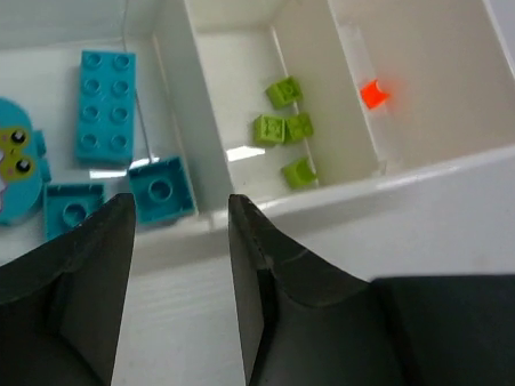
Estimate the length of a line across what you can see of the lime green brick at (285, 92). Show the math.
Physical span ≈ 2.1 cm
Opposite edges: (270, 100), (298, 86)
Apparent span = sqrt((298 - 270)^2 + (100 - 86)^2) = 31 px
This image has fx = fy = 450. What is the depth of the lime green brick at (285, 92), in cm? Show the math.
Distance = focal length * physical span / apparent span = 450 * 2.1 / 31 = 30.5 cm
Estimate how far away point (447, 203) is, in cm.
33.1
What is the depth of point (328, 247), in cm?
29.4
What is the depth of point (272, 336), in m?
0.069
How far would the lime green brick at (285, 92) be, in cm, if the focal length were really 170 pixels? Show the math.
Distance = focal length * physical span / apparent span = 170 * 2.1 / 31 = 11.5 cm
